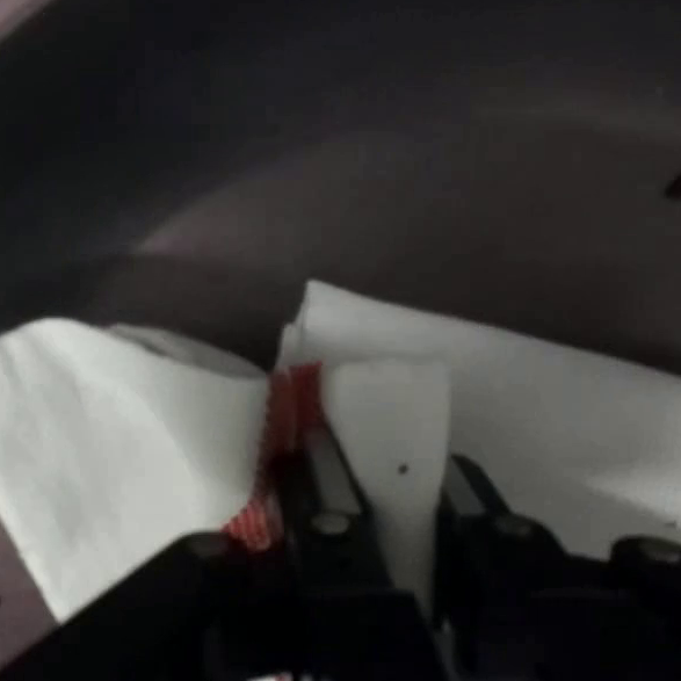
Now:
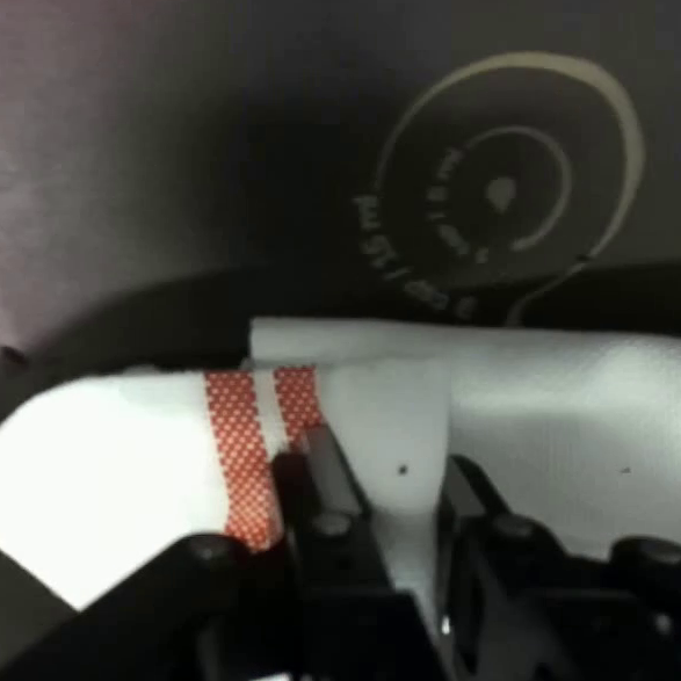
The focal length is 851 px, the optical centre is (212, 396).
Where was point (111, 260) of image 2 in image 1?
hidden
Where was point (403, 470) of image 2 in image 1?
moved
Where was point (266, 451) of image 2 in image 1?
moved
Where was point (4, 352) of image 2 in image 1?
out of view
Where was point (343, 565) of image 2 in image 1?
on the gripper
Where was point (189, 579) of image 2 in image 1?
on the gripper
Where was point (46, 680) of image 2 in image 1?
on the gripper
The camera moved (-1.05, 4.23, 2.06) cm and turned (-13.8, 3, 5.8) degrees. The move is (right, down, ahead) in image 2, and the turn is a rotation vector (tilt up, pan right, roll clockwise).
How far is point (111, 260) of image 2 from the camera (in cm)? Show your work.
In image 1: hidden, so can't triangulate
Depth ≈ 19.3 cm
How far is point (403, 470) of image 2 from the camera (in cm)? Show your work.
In image 1: it moved, so can't triangulate
Depth ≈ 15.1 cm
